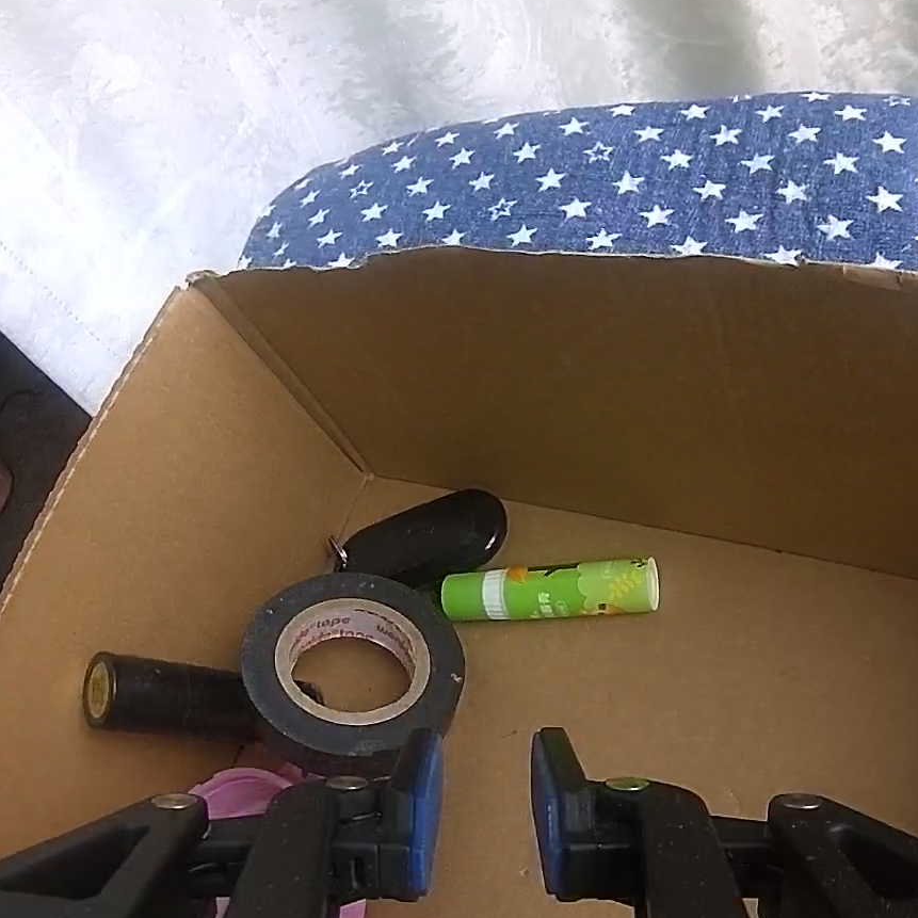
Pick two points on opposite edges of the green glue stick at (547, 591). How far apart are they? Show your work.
True size ≈ 6.6 cm
Edge pixels: (439, 599), (659, 584)
Size in the image = sqrt((659 - 439)^2 + (599 - 584)^2) = 221 px
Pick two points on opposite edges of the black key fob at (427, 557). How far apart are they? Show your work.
True size ≈ 2.8 cm
Edge pixels: (407, 508), (438, 584)
Size in the image = sqrt((438 - 407)^2 + (584 - 508)^2) = 82 px
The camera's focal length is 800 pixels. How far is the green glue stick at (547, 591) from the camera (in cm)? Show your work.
Distance from the camera = focal length * true size / size in the image = 800 * 6.6 / 221 = 23.9 cm
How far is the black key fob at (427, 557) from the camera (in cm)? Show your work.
Distance from the camera = focal length * true size / size in the image = 800 * 2.8 / 82 = 27.3 cm
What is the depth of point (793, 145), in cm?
29.0
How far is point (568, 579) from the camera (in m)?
0.227
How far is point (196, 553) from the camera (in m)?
0.232
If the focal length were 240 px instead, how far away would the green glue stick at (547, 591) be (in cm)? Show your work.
Distance from the camera = focal length * true size / size in the image = 240 * 6.6 / 221 = 7.2 cm
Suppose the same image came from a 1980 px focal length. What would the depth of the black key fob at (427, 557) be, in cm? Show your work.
Distance from the camera = focal length * true size / size in the image = 1980 * 2.8 / 82 = 67.6 cm
